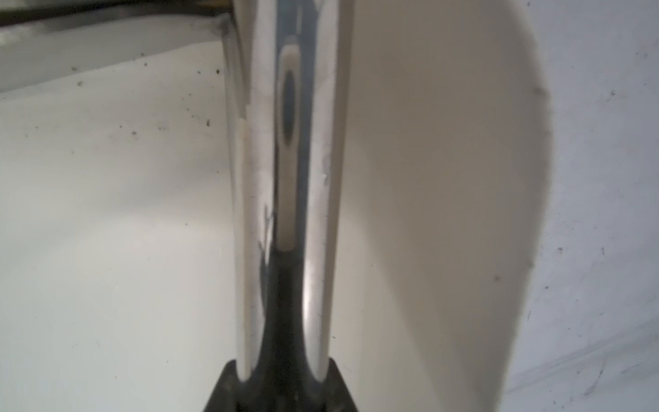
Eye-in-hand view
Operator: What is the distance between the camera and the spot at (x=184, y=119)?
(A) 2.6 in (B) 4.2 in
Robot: B
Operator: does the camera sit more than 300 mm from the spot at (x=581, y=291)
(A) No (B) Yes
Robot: A
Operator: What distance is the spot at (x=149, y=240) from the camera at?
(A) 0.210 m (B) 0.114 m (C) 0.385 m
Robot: B
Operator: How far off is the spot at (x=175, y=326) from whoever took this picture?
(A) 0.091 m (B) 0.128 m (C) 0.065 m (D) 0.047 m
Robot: B
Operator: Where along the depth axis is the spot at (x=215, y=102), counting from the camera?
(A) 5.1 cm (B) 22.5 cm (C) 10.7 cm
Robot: C
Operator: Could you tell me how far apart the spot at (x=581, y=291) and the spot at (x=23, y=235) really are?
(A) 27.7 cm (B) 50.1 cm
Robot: A
